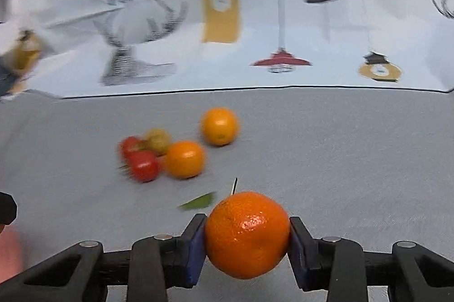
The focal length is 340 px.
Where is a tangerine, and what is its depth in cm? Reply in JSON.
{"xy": [247, 228], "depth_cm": 12.1}
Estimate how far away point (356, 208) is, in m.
0.27
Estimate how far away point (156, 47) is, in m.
0.52
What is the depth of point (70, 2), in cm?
52.3
